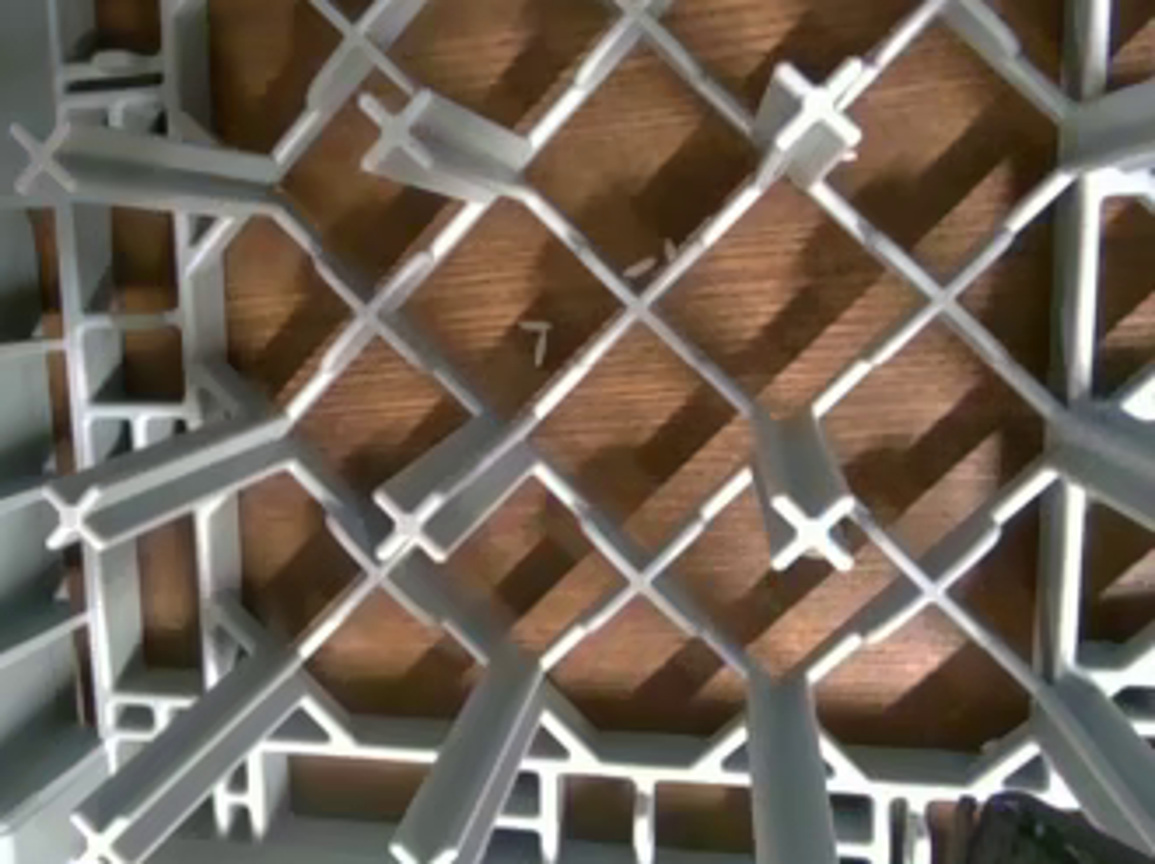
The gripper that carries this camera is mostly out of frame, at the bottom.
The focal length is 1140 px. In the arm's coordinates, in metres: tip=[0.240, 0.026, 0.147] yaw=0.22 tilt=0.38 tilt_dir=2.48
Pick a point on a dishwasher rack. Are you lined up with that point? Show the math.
Dishwasher rack: at (719, 330)
Where the gripper would land: (596, 516)
Offset right in the image ≈ 0.022 m
Offset up in the image ≈ 0.036 m
Image right, in the arm's axes = (cos(yaw), sin(yaw)) = (cos(0.22), sin(0.22)) = (0.976, 0.218)
Image up, in the arm's axes = (-sin(yaw), cos(yaw)) = (-0.218, 0.976)
Move = offset right × image right + offset up × image up = 0.022 × (0.976, 0.218) + 0.036 × (-0.218, 0.976) = (0.014, 0.040) m
New position = tip + move = (0.240, 0.026) + (0.014, 0.040) = (0.254, 0.066) m
Distance to move = √(0.014² + 0.040²) = 0.042 m
Lined up (within 0.02 m)? 0.042 ≥ 0.02, so no
